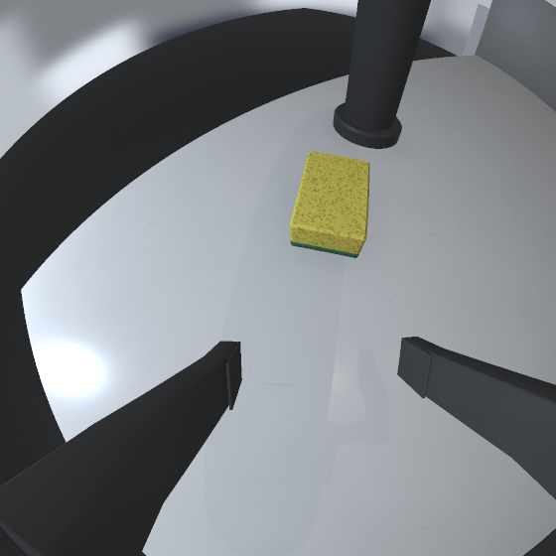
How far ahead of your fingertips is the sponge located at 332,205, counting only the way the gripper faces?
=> 0.075 meters from the fingertips.
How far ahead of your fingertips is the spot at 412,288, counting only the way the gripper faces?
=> 0.076 meters from the fingertips.
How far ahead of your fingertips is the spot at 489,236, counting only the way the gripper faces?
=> 0.095 meters from the fingertips.
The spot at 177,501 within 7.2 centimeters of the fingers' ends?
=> no
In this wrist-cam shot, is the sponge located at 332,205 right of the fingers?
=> yes
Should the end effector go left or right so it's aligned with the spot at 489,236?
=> Easy: right.
